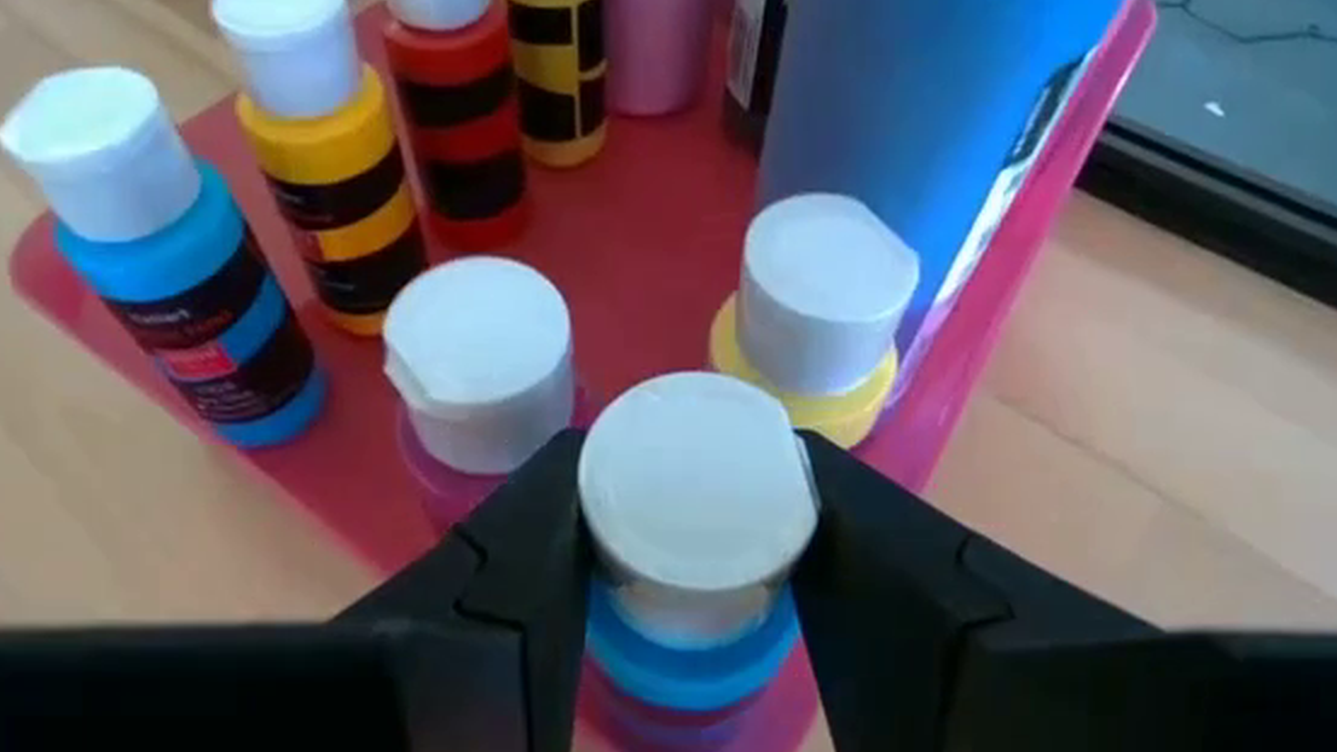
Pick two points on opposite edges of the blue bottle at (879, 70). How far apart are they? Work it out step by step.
True size ≈ 4.7 cm
Edges: (788, 19), (1035, 156)
Size in the image = √((1035 - 788)² + (156 - 19)²) = 282 px
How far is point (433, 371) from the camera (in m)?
0.109
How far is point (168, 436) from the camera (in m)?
0.216
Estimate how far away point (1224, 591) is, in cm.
19.3
